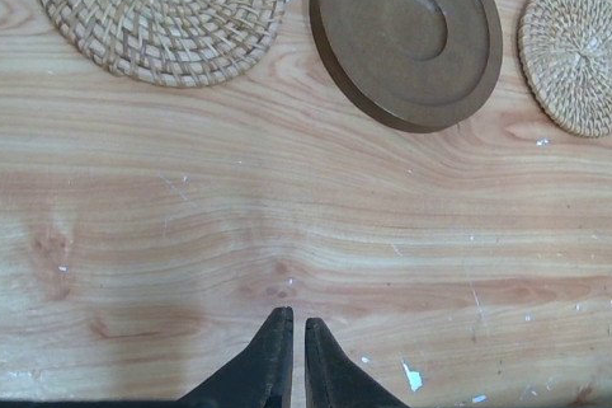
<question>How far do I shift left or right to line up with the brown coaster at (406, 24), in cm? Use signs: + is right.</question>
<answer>+5.1</answer>
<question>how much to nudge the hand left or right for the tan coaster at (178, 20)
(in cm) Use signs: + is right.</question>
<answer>-5.3</answer>
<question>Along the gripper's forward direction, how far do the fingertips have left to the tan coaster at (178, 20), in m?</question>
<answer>0.128</answer>
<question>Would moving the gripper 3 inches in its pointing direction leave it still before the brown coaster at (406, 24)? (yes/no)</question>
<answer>Yes</answer>
